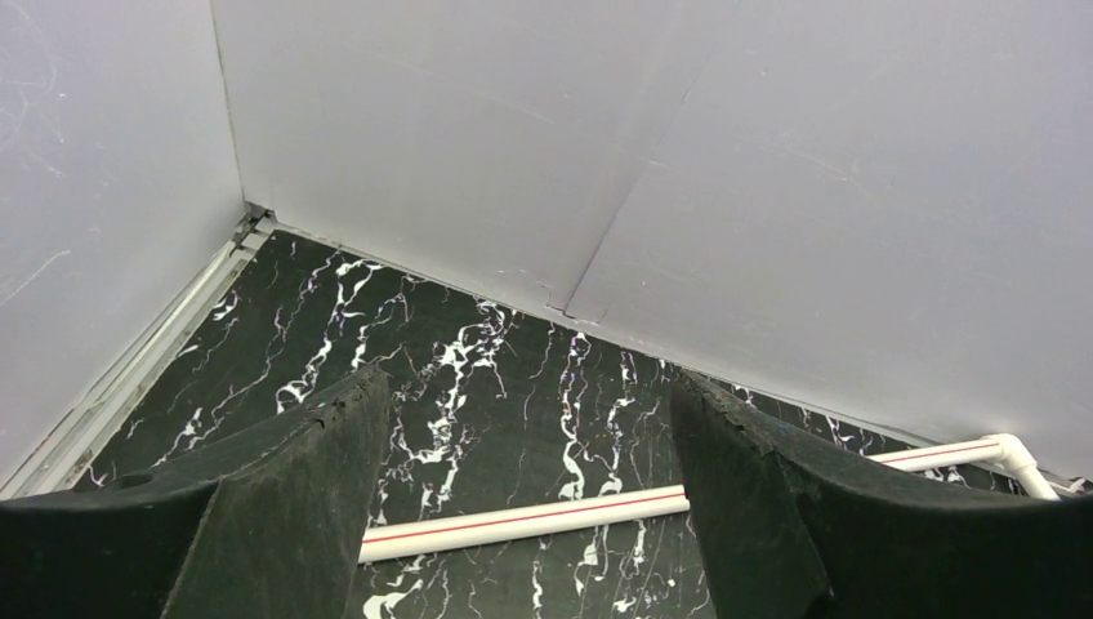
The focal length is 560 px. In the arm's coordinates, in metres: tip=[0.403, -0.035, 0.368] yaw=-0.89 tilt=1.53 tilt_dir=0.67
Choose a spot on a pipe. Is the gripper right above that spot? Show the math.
Pipe: pixel (445, 534)
Spot straight below the gripper: (404, 613)
Error right in the image ≈ 0.023 m
Error up in the image ≈ 0.056 m
Image right, in the arm's axes = (cos(yaw), sin(yaw)) = (cos(-0.89), sin(-0.89)) = (0.629, -0.777)
Image up, in the arm's axes = (-sin(yaw), cos(yaw)) = (0.777, 0.629)
Move = error right × image right + error up × image up = 0.023 × (0.629, -0.777) + 0.056 × (0.777, 0.629) = (0.058, 0.017) m
New position = tip + move = (0.403, -0.035) + (0.058, 0.017) = (0.461, -0.018) m
Distance to move = √(0.058² + 0.017²) = 0.060 m
Lined up (within 0.02 m)? 0.060 ≥ 0.02, so no
